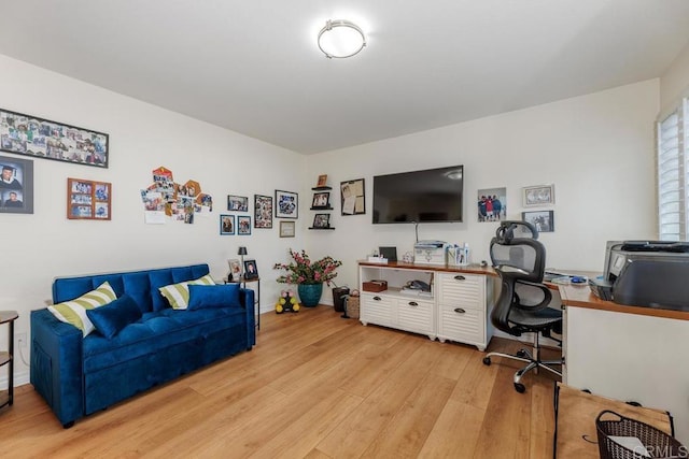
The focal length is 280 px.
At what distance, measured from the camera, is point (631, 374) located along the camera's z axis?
1488 millimetres

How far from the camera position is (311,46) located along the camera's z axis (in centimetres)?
204

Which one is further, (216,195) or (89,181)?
(216,195)

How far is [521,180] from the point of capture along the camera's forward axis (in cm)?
306

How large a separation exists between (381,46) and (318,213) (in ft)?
9.79

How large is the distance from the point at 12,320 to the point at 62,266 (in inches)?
26.7

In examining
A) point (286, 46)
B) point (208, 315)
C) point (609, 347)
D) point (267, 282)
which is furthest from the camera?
point (267, 282)

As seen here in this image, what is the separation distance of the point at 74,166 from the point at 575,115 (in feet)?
15.4

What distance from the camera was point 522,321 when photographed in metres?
2.19

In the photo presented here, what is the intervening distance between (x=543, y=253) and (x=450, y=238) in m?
1.52

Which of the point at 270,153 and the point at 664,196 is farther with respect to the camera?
the point at 270,153

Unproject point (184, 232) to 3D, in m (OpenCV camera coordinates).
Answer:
(-1.84, 0.04, 3.25)

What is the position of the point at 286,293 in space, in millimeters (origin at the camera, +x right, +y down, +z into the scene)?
(-857, 961, 4203)

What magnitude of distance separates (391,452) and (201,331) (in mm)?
1751

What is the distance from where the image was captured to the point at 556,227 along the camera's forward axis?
9.37 ft

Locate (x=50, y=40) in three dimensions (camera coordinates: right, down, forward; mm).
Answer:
(-2052, -1321, 1970)

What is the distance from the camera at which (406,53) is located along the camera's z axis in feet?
6.95

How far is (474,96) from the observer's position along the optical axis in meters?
2.79

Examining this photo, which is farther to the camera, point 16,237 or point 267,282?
point 267,282

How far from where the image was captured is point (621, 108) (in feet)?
8.52

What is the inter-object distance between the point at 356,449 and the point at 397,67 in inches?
105

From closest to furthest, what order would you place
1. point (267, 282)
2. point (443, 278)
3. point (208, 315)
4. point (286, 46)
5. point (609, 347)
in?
point (609, 347) < point (286, 46) < point (208, 315) < point (443, 278) < point (267, 282)

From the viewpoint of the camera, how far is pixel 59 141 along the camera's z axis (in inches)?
94.0
